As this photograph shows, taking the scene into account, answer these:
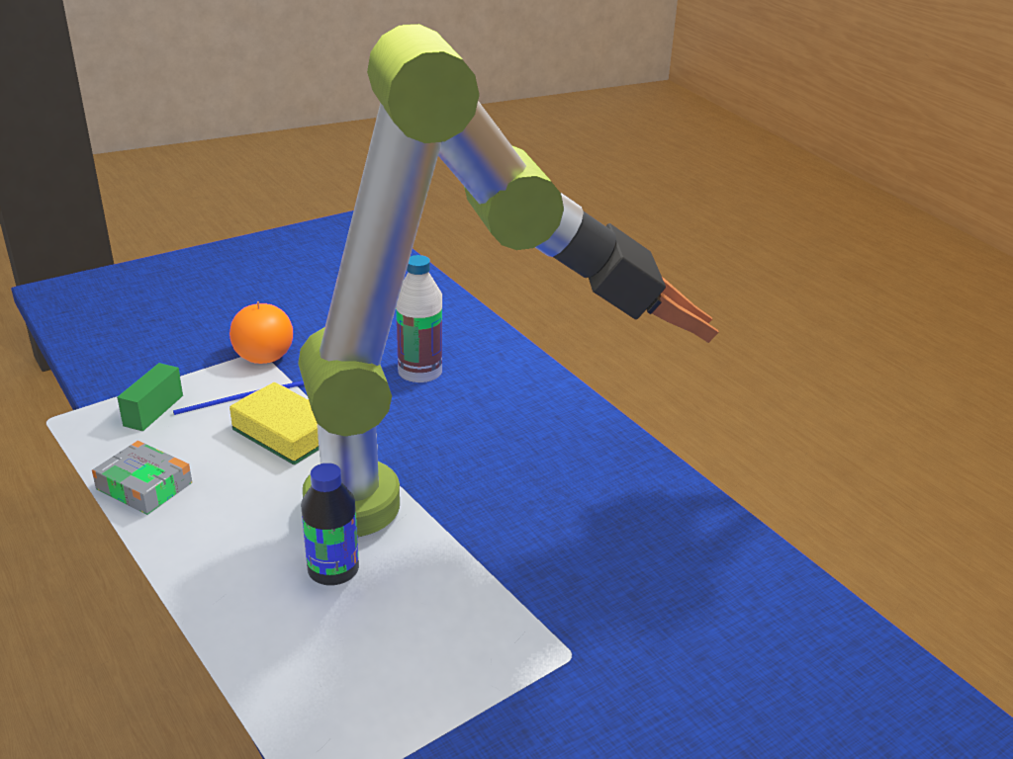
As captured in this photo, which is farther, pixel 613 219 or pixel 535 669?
pixel 613 219

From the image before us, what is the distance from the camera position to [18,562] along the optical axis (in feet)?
7.544

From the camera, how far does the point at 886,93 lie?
4.106m

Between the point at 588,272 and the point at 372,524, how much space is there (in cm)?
35.9

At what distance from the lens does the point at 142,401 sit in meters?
1.281

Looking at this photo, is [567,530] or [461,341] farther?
[461,341]

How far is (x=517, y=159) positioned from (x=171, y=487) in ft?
1.761

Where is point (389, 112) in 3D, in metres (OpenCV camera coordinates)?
(-0.102, -0.234, 0.915)

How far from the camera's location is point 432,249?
3659 millimetres

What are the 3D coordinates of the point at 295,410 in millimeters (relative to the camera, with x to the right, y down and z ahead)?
(-258, 38, 1280)

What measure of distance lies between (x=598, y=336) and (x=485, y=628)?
7.243 ft

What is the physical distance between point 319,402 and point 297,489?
204 mm

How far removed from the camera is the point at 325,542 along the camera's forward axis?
1.049 metres

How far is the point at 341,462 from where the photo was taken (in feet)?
3.644

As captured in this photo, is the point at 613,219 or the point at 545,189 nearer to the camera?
the point at 545,189

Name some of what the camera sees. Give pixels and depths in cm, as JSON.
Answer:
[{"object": "bottle", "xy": [329, 527], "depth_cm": 103.9}]

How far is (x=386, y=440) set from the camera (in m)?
1.296

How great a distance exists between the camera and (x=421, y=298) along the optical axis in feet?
4.407
